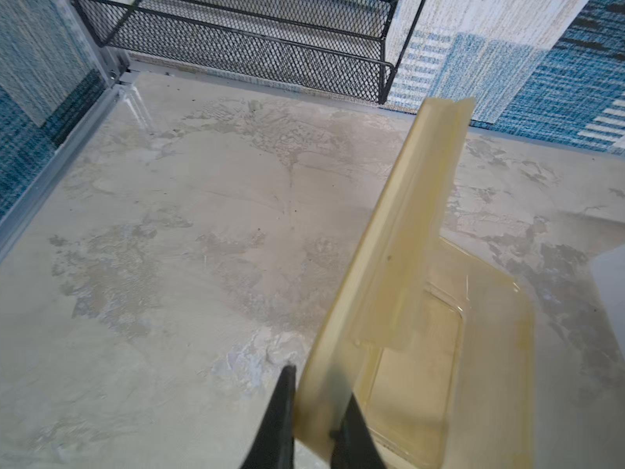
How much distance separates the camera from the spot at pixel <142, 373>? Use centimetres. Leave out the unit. 22.5
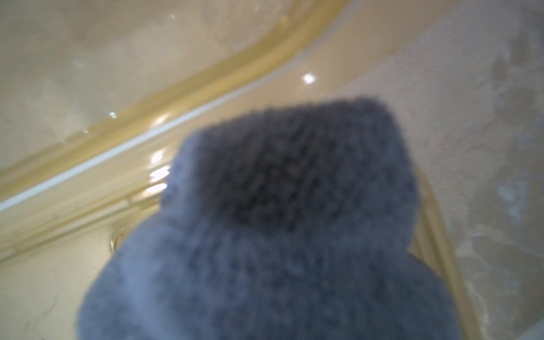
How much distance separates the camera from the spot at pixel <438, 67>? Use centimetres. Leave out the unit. 8.7
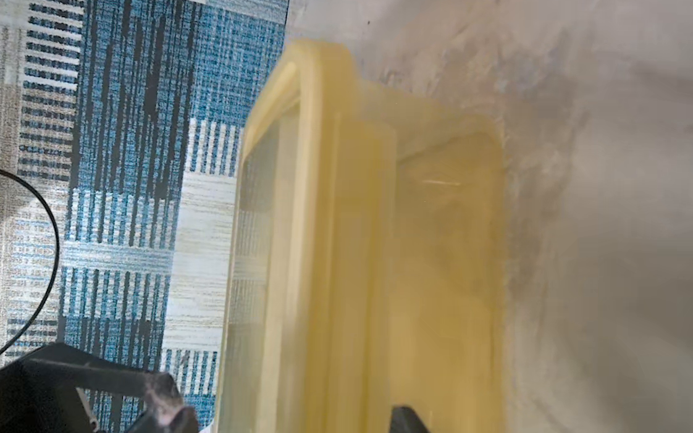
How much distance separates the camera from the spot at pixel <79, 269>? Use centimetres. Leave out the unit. 53.8
